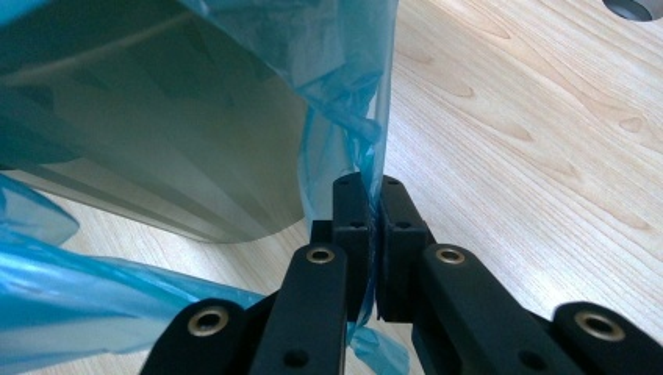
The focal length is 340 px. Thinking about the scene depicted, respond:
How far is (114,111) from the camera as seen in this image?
76mm

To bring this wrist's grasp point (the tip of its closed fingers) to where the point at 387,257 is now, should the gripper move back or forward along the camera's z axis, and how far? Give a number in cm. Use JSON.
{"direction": "back", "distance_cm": 3.4}

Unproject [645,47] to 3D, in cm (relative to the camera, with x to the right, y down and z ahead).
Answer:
(23.5, -10.4, 25.3)

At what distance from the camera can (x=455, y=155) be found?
0.229 meters

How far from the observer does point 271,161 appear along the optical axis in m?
0.134

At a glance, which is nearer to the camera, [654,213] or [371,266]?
[371,266]

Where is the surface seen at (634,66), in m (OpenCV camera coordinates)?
(0.222, -0.089, 0.248)

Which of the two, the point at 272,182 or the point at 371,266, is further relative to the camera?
the point at 272,182

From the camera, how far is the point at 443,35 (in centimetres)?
27.0

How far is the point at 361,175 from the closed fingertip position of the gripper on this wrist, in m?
0.014

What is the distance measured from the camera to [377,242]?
0.283 feet

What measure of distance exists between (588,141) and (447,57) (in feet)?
0.373

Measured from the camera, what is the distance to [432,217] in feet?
0.698

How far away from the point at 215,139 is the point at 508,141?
202 mm

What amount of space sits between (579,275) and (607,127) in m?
0.109

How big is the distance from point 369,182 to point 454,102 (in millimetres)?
164

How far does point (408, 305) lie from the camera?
80mm

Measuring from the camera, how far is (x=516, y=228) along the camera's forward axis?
8.14 inches

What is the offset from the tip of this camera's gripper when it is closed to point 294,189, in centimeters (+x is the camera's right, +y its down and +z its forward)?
(-2.7, -0.5, 5.8)

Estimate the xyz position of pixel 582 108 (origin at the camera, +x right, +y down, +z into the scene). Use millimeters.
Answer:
(176, -55, 237)

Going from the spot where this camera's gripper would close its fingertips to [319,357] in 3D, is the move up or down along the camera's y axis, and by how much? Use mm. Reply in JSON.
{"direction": "down", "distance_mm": 18}

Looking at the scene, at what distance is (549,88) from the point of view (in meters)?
0.245

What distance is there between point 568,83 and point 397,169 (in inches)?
5.67

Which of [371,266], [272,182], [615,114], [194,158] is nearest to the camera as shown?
[371,266]

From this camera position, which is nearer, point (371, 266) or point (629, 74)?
point (371, 266)

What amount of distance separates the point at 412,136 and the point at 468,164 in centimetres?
4.2

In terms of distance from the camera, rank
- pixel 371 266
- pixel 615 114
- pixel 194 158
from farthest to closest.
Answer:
pixel 615 114 > pixel 194 158 > pixel 371 266
